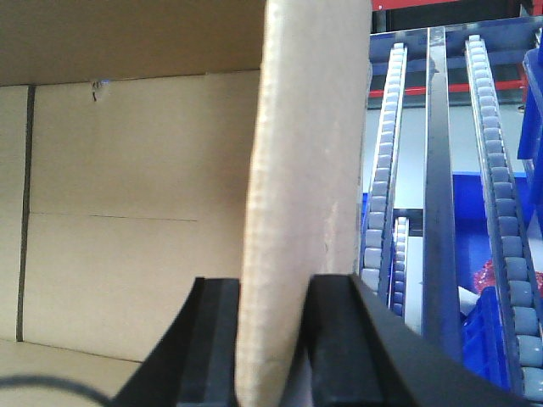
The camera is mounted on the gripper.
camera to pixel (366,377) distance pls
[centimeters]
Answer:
7.5
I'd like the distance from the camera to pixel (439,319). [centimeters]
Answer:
43.6
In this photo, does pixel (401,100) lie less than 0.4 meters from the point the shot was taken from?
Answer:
No.
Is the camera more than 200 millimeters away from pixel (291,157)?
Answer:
No.
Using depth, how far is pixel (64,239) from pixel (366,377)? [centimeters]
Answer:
38.7
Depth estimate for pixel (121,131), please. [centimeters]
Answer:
38.8
